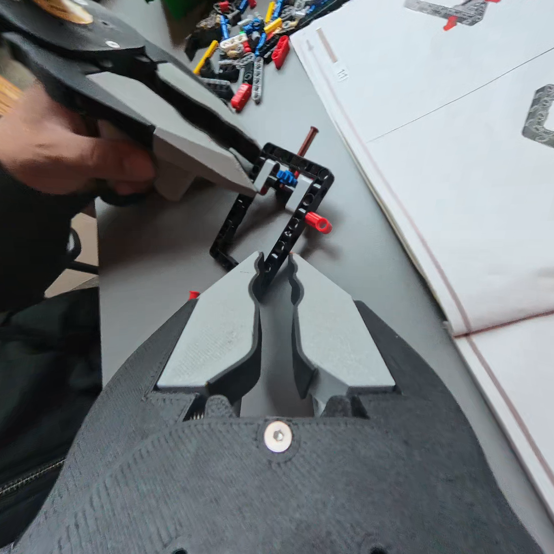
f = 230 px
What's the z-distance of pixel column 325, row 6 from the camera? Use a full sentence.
In this image, the depth of pixel column 325, row 6 is roughly 19.1 cm.
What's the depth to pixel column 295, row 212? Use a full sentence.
Looking through the camera, pixel column 295, row 212 is about 14.1 cm away.
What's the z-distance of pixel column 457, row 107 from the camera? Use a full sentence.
Looking through the camera, pixel column 457, row 107 is about 13.9 cm away.
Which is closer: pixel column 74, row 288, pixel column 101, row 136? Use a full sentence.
Of the two, pixel column 74, row 288 and pixel column 101, row 136, the one nearest the camera is pixel column 101, row 136.
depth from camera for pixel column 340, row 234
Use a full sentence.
Pixel column 340, row 234 lies at roughly 15.0 cm from the camera.
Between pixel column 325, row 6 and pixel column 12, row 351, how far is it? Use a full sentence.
The distance of pixel column 12, row 351 from pixel column 325, row 6 is about 40.7 cm.
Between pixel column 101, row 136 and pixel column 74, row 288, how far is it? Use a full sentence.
A straight line from pixel column 74, row 288 to pixel column 101, row 136 would be 151.5 cm long.
